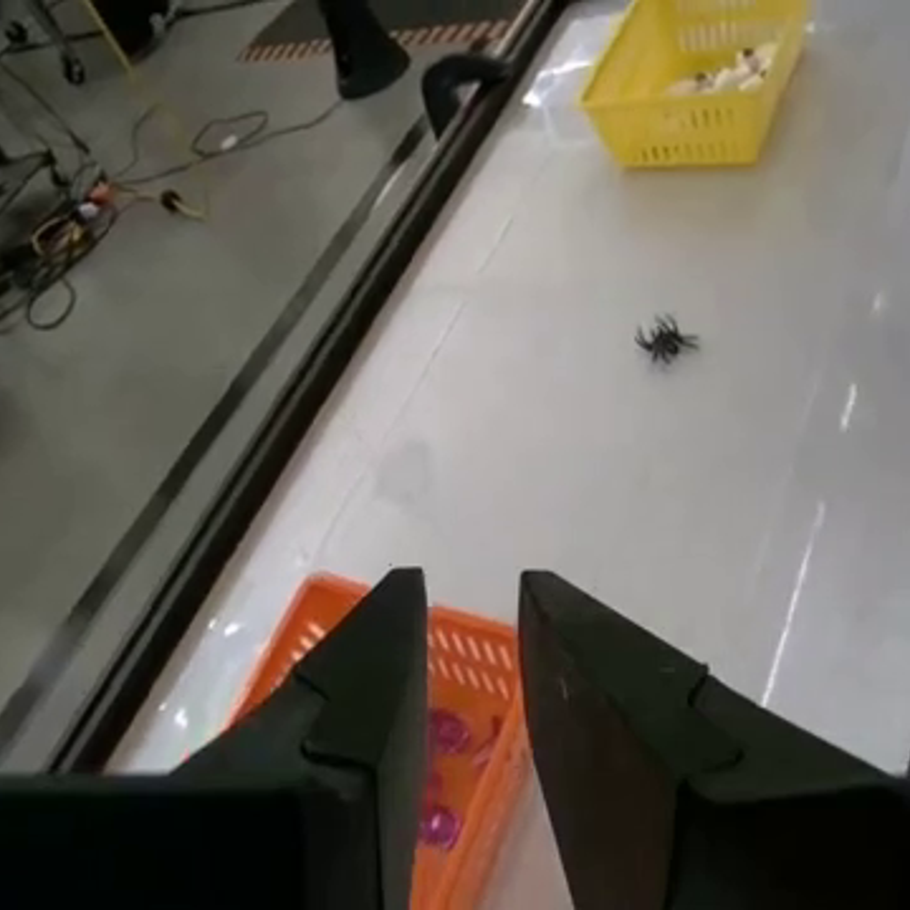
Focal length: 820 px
In the left-right direction, the black spider at (663,342) is displaced from the claw by 5.0 inches right.
Along the tool axis, the black spider at (663,342) sits beyond the tool tip by 12.9 inches.
According to the wrist camera, the small orange plastic basket at (473,686) sits relative to the claw's center line at 5.9 inches down.
The forward offset of the small orange plastic basket at (473,686) from the gripper's fingertips along the tool axis is 7.7 inches.
